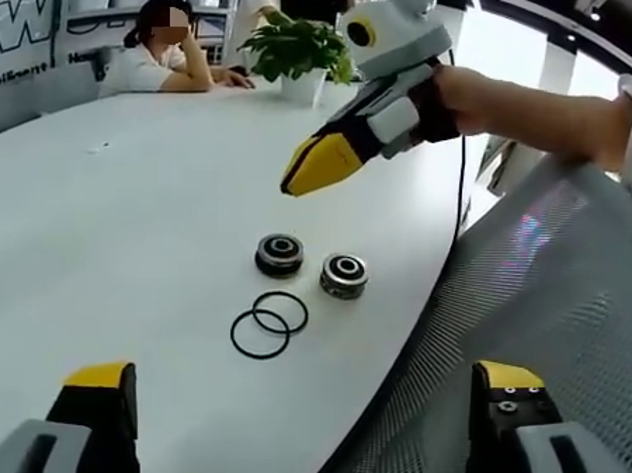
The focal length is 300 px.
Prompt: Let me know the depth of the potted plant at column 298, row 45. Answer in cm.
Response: 77.6 cm

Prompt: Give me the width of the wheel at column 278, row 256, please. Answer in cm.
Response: 4.2 cm

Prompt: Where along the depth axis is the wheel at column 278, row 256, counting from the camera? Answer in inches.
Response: 10.1 in

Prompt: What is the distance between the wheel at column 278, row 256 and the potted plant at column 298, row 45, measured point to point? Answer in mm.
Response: 786 mm

